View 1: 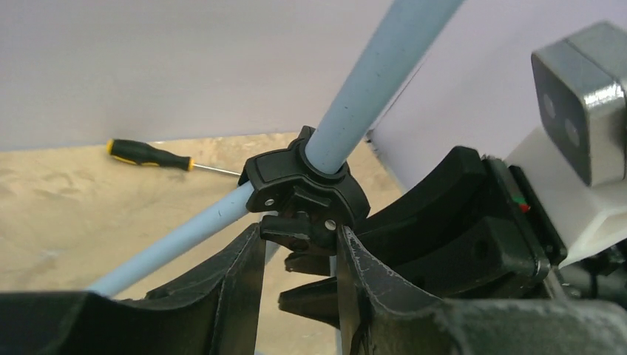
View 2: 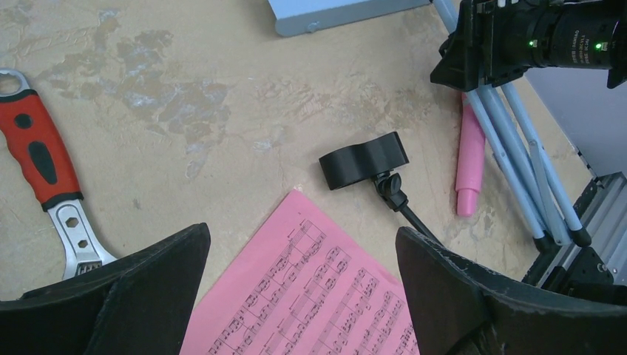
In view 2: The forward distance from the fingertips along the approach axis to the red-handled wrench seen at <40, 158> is 0.111 m.
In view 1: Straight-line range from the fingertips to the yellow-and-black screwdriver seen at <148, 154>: 0.338 m.
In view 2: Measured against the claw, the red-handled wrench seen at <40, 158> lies left.
